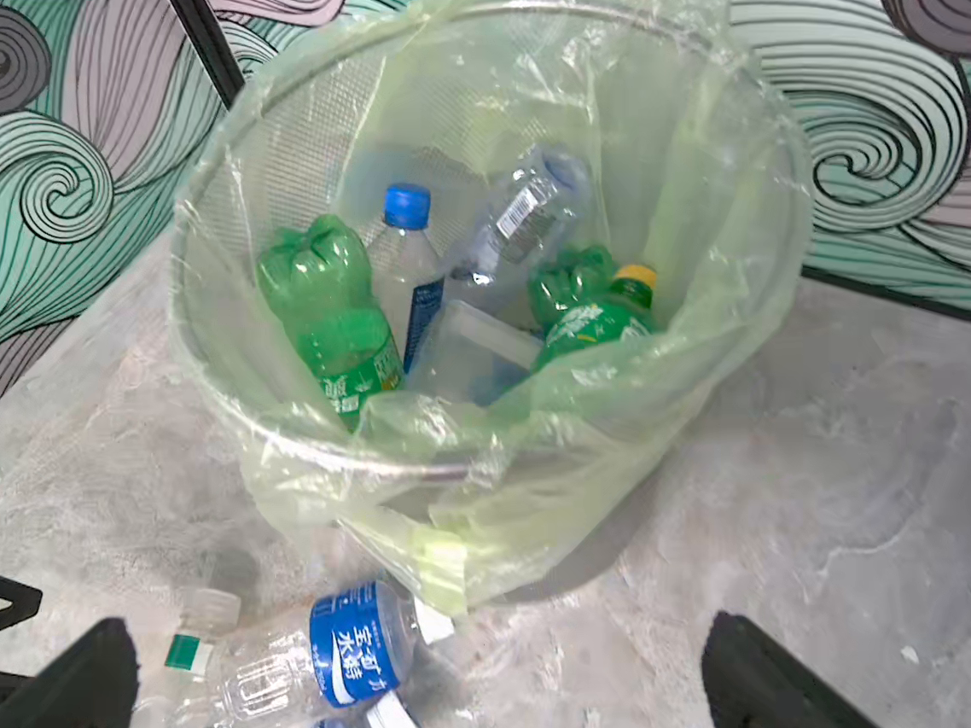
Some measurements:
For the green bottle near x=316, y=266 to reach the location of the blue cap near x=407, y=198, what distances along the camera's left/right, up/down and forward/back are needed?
4.8 cm to the right, 4.7 cm up, 6.5 cm forward
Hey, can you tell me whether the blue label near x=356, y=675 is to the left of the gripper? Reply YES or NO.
YES
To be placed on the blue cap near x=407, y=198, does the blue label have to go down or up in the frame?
up
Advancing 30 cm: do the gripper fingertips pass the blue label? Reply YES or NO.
YES
